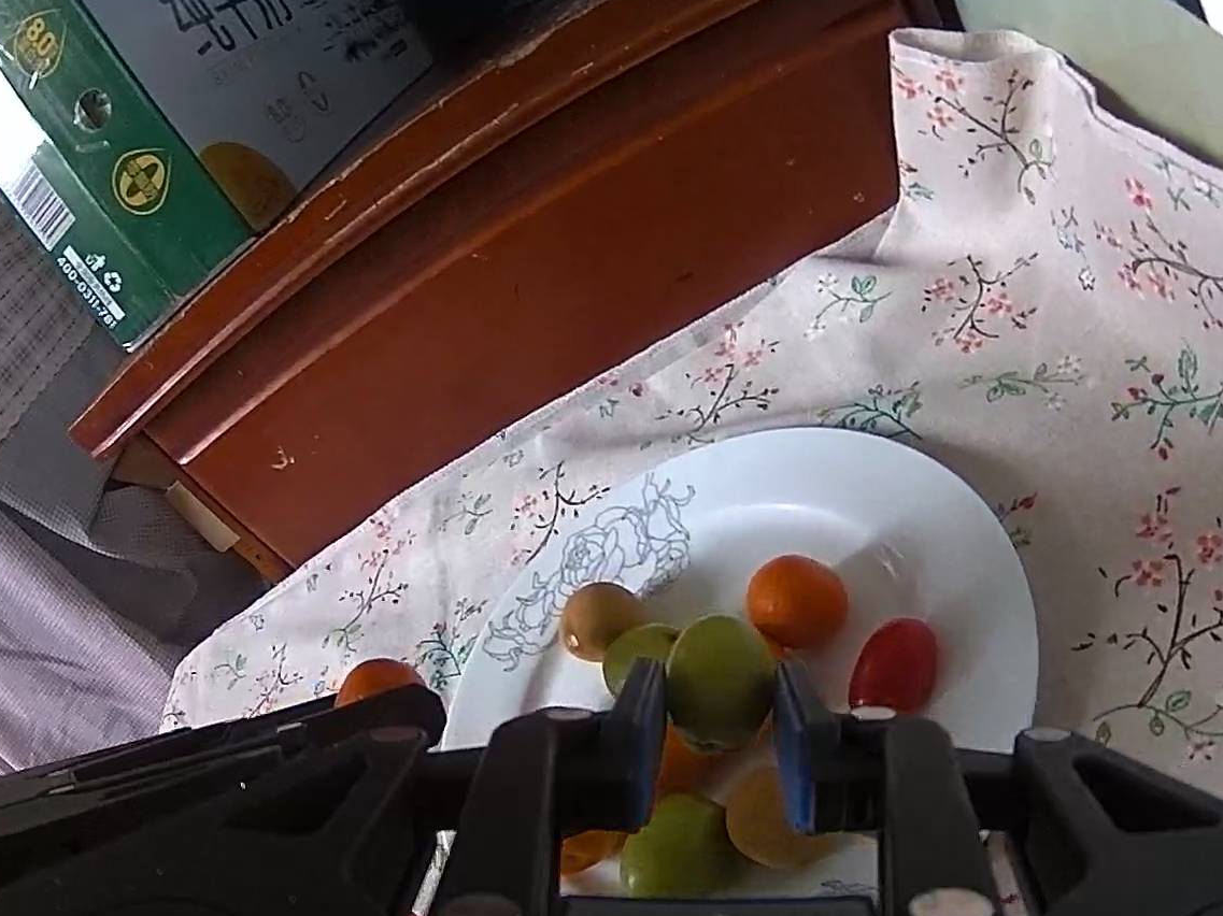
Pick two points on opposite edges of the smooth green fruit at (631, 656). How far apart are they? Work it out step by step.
Actual size ≈ 2.7 cm
Edge pixels: (604, 676), (673, 627)
Size in pixels = √((673 − 604)² + (676 − 627)²) = 85 px
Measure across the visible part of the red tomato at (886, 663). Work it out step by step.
Actual size ≈ 2.2 cm
Edge pixels: (856, 661), (937, 667)
Size in pixels = √((937 − 856)² + (667 − 661)²) = 81 px
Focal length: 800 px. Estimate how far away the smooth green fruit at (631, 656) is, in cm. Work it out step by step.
Depth = focal length × actual size / size in pixels = 800 × 2.7 / 85 = 25.4 cm
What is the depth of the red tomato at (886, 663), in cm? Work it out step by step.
Depth = focal length × actual size / size in pixels = 800 × 2.2 / 81 = 21.7 cm
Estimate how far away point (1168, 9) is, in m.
0.152
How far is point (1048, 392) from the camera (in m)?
0.256
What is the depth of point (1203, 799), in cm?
6.7
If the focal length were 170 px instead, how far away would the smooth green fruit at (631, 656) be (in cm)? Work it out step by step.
Depth = focal length × actual size / size in pixels = 170 × 2.7 / 85 = 5.4 cm
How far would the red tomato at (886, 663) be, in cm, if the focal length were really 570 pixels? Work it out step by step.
Depth = focal length × actual size / size in pixels = 570 × 2.2 / 81 = 15.5 cm
